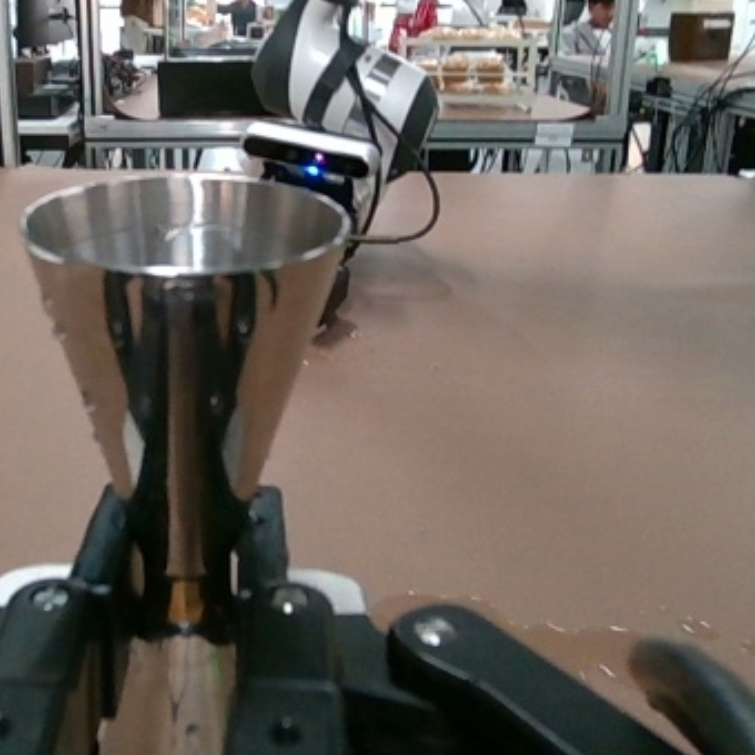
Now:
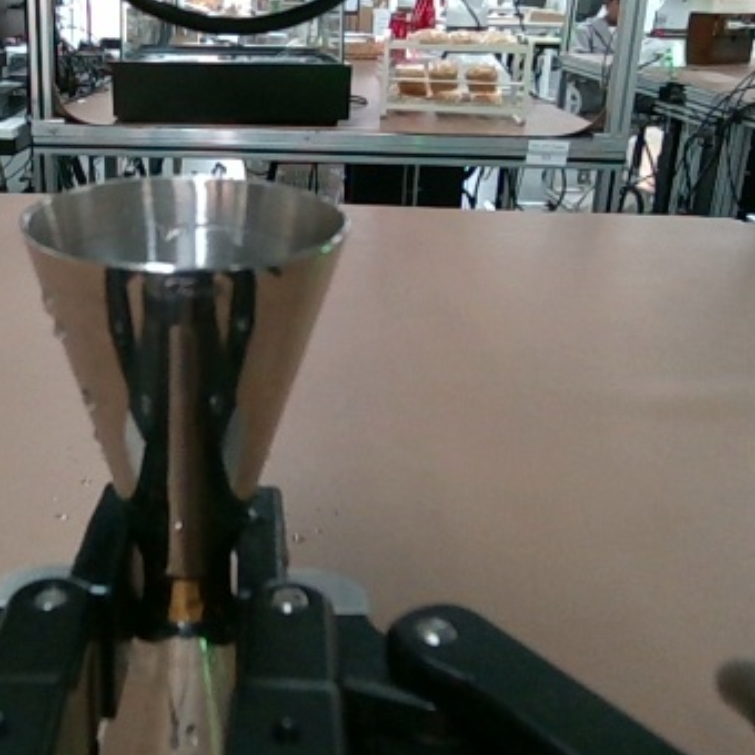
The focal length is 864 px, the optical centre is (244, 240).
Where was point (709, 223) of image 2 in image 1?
[704, 178]
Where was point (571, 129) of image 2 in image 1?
[574, 114]
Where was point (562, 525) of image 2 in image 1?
[625, 355]
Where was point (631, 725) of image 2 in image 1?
on the gripper
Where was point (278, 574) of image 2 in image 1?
on the gripper
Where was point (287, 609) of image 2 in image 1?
on the gripper
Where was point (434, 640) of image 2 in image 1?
on the gripper
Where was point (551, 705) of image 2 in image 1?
on the gripper
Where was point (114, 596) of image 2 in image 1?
on the gripper
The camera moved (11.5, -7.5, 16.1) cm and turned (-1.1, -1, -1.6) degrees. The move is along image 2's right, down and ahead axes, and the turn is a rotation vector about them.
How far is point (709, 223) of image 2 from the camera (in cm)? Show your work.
Match in image 1: (704, 178)
Lens distortion: small
With the camera's turn undone = (704, 178) rotated by (1.1, 1, 1.6) degrees = (726, 174)
Parallax in y = 174 - 223 = -49 px
Pixels from centre = 174 - 240 = -66 px
Depth = (focal length * move down - pixels from centre * move ahead) / parallax = (864 * (-7.5) - (-66) * 16.1) / (-49) = (-6480 - (-1062.6)) / (-49) = -5417.4 / (-49) = 110.6 cm
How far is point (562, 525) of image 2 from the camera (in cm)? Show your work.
Match in image 1: (625, 355)
Lens distortion: small
With the camera's turn undone = (625, 355) rotated by (1.1, 1, 1.6) degrees = (639, 350)
Parallax in y = 350 - 525 = -175 px
Pixels from centre = 350 - 240 = 110 px
Depth = (focal length * move down - pixels from centre * move ahead) / parallax = (864 * (-7.5) - 110 * 16.1) / (-175) = (-6480 - 1771) / (-175) = -8251 / (-175) = 47.1 cm
